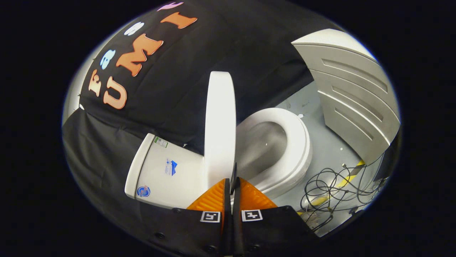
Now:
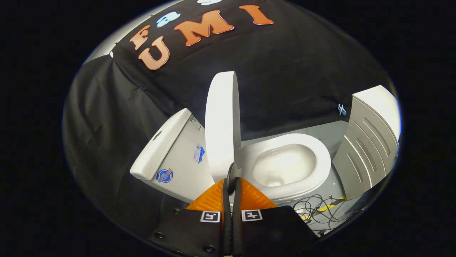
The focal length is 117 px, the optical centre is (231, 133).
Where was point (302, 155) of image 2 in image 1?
[274, 131]
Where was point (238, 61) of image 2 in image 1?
[183, 69]
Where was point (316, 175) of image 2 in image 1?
[293, 151]
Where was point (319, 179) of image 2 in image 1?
[299, 155]
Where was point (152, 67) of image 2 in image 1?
[118, 106]
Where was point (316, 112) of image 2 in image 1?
[288, 81]
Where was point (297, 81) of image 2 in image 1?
[248, 61]
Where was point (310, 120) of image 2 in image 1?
[287, 92]
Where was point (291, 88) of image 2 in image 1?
[246, 70]
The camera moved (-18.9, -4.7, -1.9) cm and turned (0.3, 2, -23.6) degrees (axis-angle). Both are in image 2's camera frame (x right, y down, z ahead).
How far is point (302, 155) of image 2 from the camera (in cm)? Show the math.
Match in image 1: (274, 131)
Lens distortion: too large to triangulate
Estimated depth ≈ 48.0 cm
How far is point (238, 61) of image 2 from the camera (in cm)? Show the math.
Match in image 1: (183, 69)
Lens distortion: too large to triangulate
Estimated depth ≈ 71.1 cm
